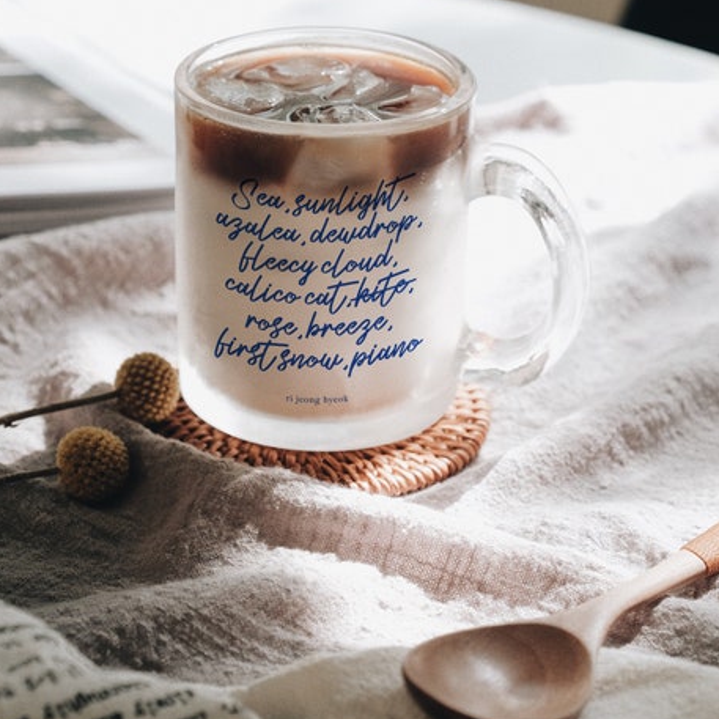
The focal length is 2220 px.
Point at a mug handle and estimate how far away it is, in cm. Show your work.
Position in the image: (560, 255)
Edges: (529, 381), (532, 154)
Apparent span = √((532 - 529)² + (381 - 154)²) = 227 px
Physical span ≈ 6.5 cm
Depth = focal length · physical span / apparent span = 2220 · 6.5 / 227 = 63.6 cm
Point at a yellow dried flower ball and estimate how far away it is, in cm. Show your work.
Position in the image: (92, 464)
Edges: (85, 427), (99, 502)
Apparent span = √((99 - 85)² + (502 - 427)²) = 76 px
Physical span ≈ 2.0 cm
Depth = focal length · physical span / apparent span = 2220 · 2.0 / 76 = 58.4 cm
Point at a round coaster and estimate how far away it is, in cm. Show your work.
Position in the image: (367, 460)
Edges: (165, 435), (477, 450)
Apparent span = √((477 - 165)² + (450 - 435)²) = 312 px
Physical span ≈ 8.7 cm
Depth = focal length · physical span / apparent span = 2220 · 8.7 / 312 = 61.9 cm
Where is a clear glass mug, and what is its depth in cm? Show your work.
Position in the image: (343, 239)
Edges: (299, 29), (387, 441)
Apparent span = √((387 - 299)² + (441 - 29)²) = 421 px
Physical span ≈ 11.4 cm
Depth = focal length · physical span / apparent span = 2220 · 11.4 / 421 = 60.1 cm
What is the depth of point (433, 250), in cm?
60.6
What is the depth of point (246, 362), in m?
0.604
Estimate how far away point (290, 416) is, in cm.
60.6
